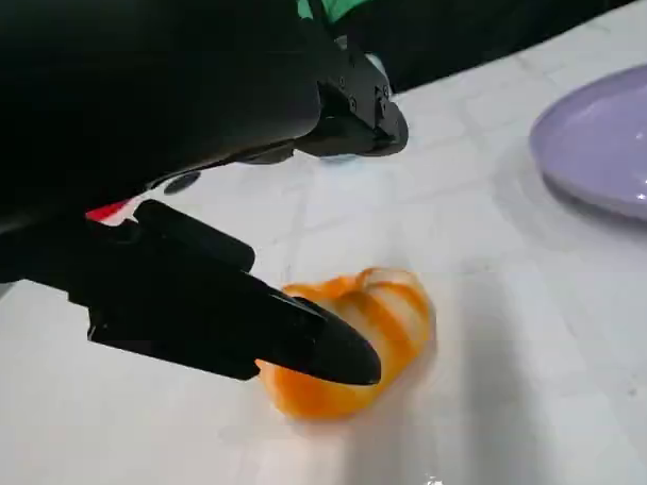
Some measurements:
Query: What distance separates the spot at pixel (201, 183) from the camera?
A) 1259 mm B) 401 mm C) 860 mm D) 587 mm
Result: D)
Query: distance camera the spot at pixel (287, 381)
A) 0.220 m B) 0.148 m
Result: A)
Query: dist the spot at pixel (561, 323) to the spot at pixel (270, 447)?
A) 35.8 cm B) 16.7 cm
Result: B)
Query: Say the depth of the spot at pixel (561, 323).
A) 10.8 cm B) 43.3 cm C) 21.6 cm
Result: C)
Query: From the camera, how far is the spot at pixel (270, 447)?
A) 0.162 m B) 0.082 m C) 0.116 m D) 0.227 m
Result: D)
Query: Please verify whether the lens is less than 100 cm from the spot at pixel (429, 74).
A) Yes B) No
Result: A)
